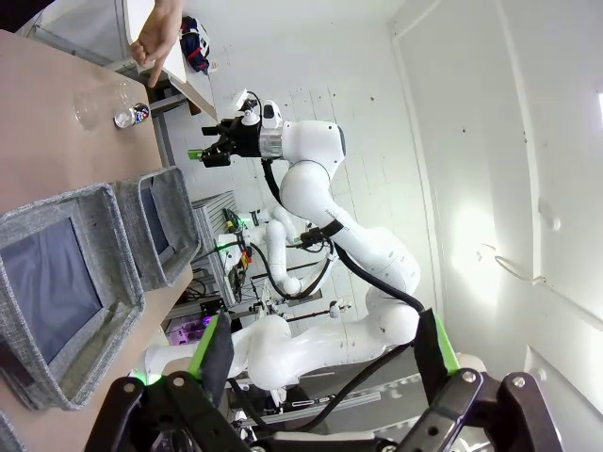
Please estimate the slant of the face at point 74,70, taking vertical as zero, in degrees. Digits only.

90

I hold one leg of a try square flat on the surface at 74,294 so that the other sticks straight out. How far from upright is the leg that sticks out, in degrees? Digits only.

3

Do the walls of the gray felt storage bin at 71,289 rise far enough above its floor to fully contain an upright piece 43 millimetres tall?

Yes.

